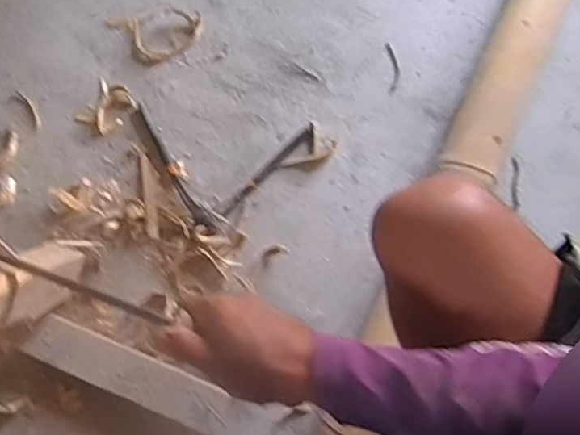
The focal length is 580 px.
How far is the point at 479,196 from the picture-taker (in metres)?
0.471

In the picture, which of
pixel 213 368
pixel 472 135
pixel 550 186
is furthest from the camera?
pixel 550 186

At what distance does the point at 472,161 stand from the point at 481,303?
0.323m

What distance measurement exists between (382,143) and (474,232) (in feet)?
1.269

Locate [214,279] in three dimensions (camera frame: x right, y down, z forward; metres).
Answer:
(-0.104, 0.083, 0.782)

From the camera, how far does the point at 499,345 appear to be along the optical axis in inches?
17.45

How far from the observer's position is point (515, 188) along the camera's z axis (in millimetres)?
817

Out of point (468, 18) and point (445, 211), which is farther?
point (468, 18)

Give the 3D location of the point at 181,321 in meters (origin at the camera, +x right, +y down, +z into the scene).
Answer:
(-0.087, 0.082, 0.458)

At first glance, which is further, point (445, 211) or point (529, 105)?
point (529, 105)

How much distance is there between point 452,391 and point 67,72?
69.0 cm

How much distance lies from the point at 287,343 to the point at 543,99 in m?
0.590

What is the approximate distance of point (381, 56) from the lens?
33.14 inches

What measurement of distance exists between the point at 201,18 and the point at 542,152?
1.710 feet

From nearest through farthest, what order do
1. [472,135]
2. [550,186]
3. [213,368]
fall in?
[213,368] → [472,135] → [550,186]

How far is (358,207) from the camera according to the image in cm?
80.9

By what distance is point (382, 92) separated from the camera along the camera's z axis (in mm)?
834

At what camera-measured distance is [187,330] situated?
44.6 cm

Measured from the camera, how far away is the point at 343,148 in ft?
2.685

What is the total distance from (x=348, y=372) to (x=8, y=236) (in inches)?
22.21

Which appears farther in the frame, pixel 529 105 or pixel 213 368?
pixel 529 105

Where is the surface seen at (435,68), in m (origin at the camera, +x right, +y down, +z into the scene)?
(0.210, -0.218, 0.842)

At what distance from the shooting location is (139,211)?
778 mm
